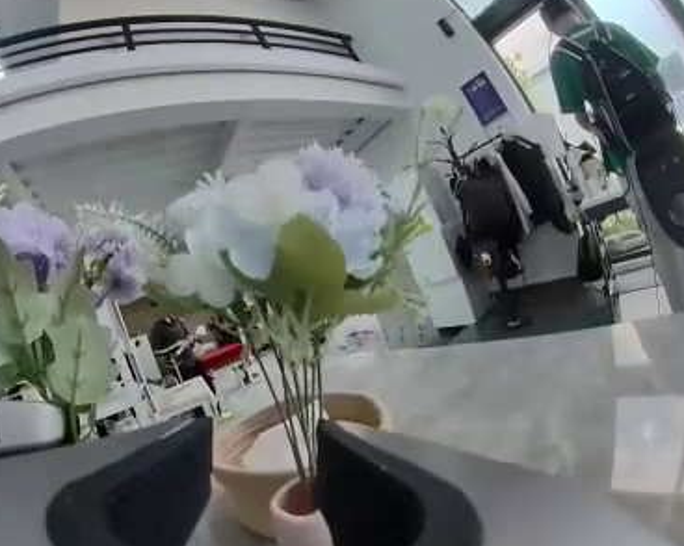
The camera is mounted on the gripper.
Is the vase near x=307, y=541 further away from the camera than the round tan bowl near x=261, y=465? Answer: No
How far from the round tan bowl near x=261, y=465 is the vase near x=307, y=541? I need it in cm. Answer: 12.1 cm
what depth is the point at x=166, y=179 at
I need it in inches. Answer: 101.9 in
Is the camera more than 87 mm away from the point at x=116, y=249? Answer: Yes
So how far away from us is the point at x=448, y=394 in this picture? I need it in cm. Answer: 41.4 cm
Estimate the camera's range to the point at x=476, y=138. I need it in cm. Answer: 268.6 cm
